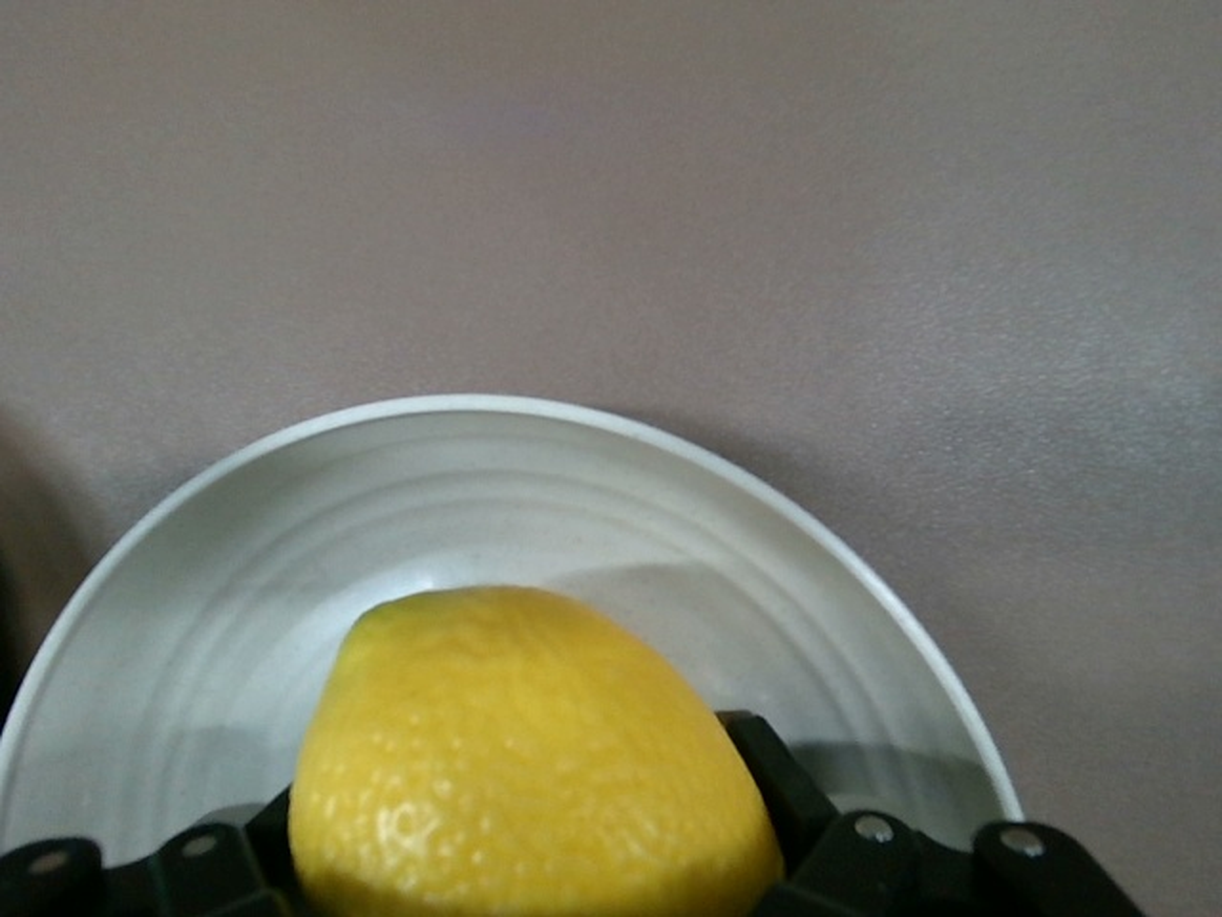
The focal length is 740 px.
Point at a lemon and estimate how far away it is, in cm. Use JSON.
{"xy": [539, 755], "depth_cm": 10.1}
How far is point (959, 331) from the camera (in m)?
0.146
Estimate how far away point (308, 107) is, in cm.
16.8
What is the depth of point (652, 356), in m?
0.155
